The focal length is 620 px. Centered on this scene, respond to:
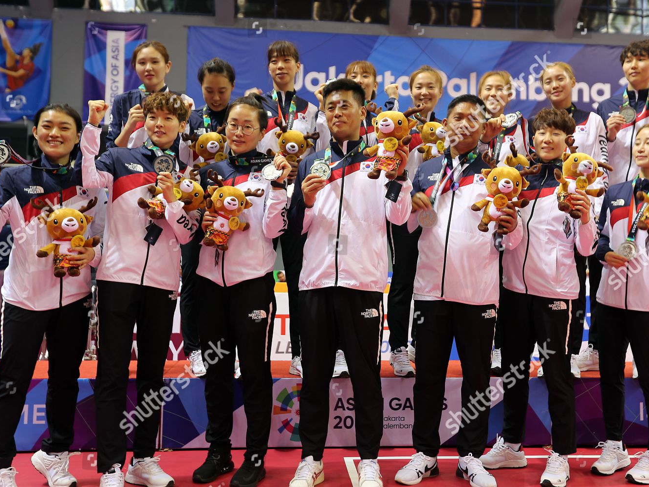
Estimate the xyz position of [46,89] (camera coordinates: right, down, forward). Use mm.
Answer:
(-5875, -3249, 13158)

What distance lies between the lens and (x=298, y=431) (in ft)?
14.3

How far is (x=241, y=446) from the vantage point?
4.37m

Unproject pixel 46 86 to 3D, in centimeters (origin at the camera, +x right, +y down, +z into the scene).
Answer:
(-589, -331, 1317)

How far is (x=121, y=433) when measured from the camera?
11.6 ft

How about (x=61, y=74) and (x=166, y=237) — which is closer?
(x=166, y=237)

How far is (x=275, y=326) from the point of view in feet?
22.4

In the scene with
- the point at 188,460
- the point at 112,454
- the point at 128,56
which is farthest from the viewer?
the point at 128,56

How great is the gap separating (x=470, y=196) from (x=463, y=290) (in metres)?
0.59

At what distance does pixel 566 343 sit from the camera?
3.84 meters

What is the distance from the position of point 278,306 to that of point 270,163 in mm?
3516

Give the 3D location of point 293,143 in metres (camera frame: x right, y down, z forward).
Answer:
(-0.19, -0.63, 3.87)

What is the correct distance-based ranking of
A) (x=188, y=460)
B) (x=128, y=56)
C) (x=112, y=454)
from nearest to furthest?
(x=112, y=454)
(x=188, y=460)
(x=128, y=56)

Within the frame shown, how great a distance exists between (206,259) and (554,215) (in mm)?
2193

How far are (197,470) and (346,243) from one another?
1.63 meters

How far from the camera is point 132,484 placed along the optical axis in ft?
12.2

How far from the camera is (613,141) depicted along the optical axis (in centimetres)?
483

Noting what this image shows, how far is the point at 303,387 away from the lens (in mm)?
3650

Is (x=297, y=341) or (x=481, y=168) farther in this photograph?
(x=297, y=341)

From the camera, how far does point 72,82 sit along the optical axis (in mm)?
13476

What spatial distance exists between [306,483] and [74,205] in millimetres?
2113

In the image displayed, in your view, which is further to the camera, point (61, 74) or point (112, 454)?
point (61, 74)

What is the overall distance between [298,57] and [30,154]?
1062cm
